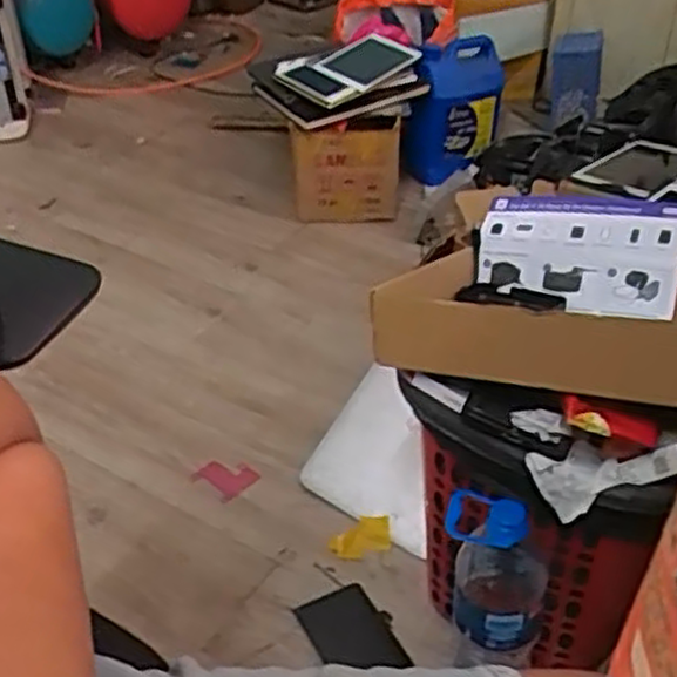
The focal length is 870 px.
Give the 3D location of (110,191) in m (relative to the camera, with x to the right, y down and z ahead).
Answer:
(-0.486, -0.312, 1.872)

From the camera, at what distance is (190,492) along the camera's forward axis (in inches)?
48.00

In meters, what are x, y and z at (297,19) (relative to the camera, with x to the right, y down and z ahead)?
(-0.125, -0.974, 2.694)

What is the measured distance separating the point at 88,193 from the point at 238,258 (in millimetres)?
422

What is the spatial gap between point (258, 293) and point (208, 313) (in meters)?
0.119

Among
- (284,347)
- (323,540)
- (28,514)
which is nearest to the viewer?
(28,514)

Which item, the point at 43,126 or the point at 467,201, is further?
the point at 43,126

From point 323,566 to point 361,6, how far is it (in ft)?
4.509

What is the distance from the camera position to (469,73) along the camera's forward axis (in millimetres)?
1781

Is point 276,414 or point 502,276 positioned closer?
point 502,276

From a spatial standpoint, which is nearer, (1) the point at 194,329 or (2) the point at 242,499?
(2) the point at 242,499

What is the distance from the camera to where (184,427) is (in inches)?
51.87

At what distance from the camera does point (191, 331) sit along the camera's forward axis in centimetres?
147.7

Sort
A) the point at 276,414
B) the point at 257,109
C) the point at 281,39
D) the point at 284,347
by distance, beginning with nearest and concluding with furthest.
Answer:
the point at 276,414 < the point at 284,347 < the point at 257,109 < the point at 281,39

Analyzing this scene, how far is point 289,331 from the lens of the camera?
1513mm

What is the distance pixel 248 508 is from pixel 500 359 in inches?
22.71

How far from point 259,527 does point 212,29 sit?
192.8cm

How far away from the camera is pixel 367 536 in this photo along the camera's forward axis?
3.709ft

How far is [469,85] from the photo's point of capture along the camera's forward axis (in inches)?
70.04

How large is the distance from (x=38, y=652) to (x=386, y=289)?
21.38 inches

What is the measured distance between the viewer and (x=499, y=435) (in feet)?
2.452

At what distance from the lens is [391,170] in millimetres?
1719

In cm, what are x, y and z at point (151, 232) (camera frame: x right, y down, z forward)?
(-36.9, -20.9, 173.5)
